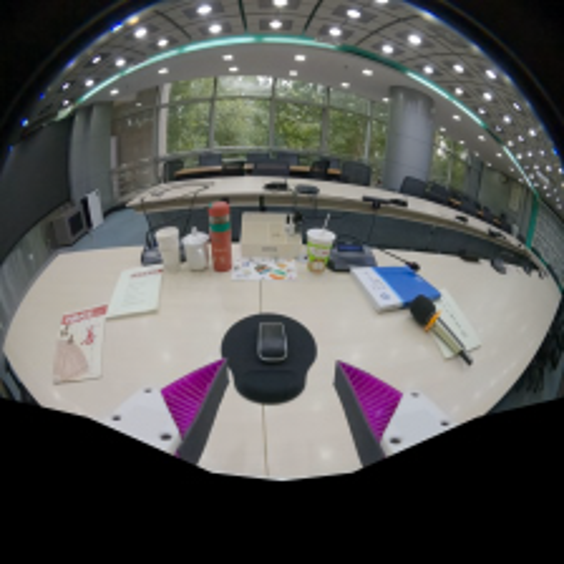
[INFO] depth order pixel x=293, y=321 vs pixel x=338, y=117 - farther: pixel x=338, y=117
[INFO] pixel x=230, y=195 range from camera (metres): 1.68
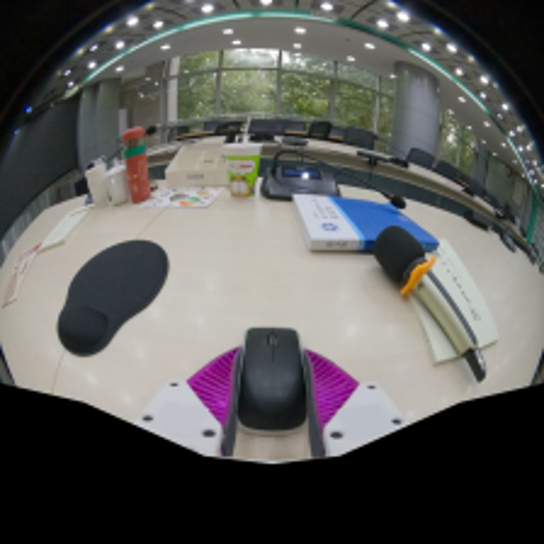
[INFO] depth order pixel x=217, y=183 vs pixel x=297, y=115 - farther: pixel x=297, y=115
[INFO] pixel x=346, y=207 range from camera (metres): 0.43
